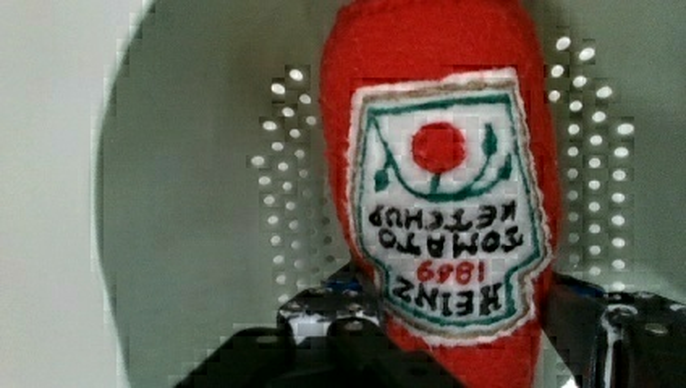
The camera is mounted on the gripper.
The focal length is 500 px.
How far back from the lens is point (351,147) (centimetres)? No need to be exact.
Approximately 13 cm.
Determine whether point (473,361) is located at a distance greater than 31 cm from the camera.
No.
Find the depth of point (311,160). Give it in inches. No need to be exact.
Approximately 7 in.
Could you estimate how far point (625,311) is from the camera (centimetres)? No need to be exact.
Approximately 12 cm.
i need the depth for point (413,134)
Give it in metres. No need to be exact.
Approximately 0.13 m.
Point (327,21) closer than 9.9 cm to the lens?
No.
